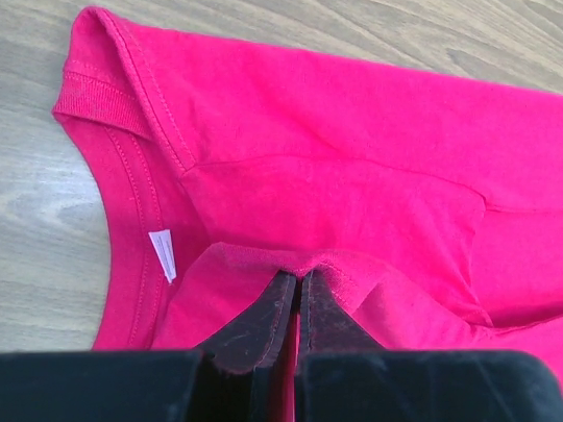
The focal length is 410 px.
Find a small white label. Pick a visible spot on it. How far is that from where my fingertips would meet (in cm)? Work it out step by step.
Where the fingertips would meet: at (301, 276), depth ≈ 14.9 cm
Small white label: at (161, 239), depth ≈ 20.1 cm
Ahead = object depth - fingertip depth = 20.1 - 14.9 = 5.2 cm
Right of the fingertips ≈ -7.2 cm
Down from the fingertips ≈ -1.3 cm
Total distance = √(ahead² + right² + down²) = √(5.2² + (-7.2)² + (-1.3)²) = 9.0 cm
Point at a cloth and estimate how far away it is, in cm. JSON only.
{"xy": [468, 215], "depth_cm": 29.3}
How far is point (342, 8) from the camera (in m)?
0.26
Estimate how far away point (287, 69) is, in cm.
23.9
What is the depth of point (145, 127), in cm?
20.8
